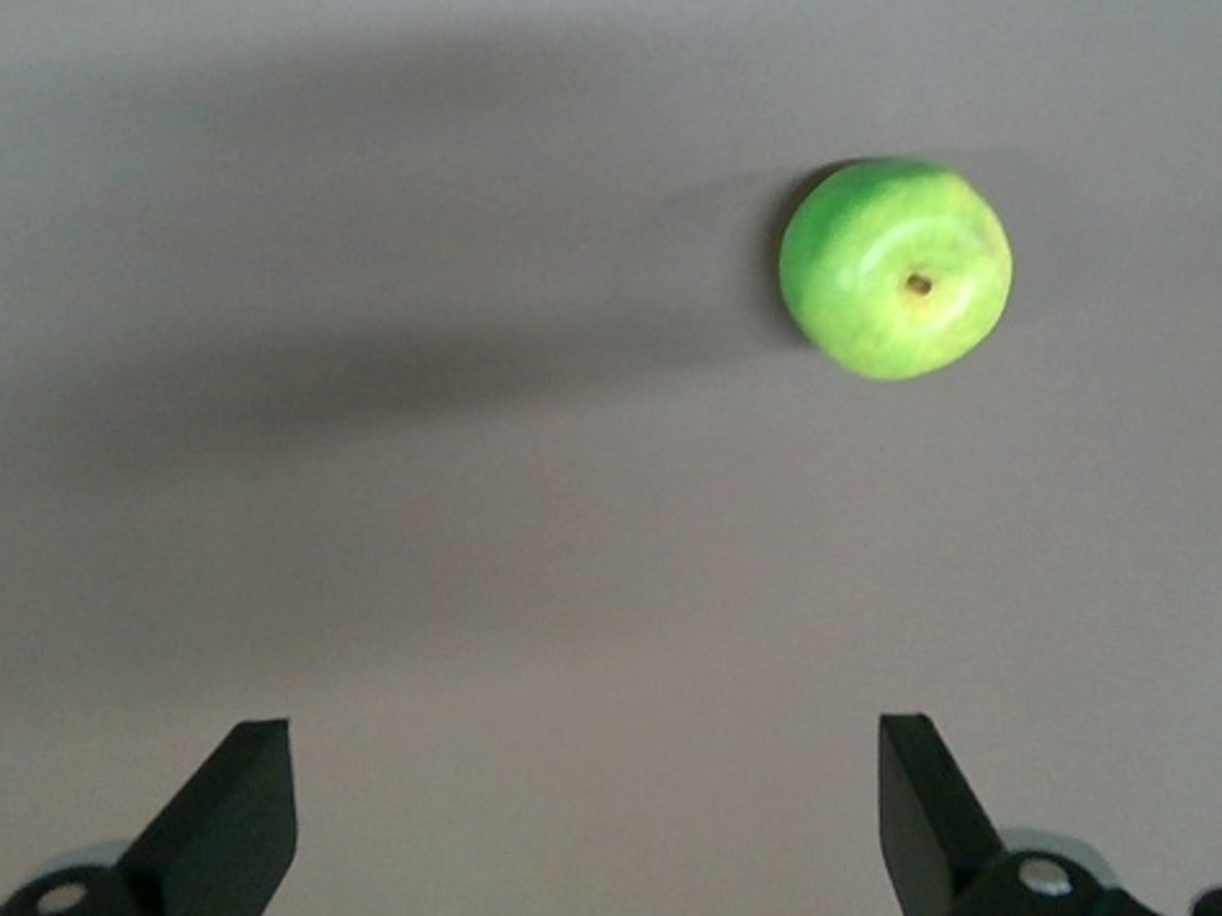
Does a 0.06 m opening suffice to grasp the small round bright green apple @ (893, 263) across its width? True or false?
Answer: false
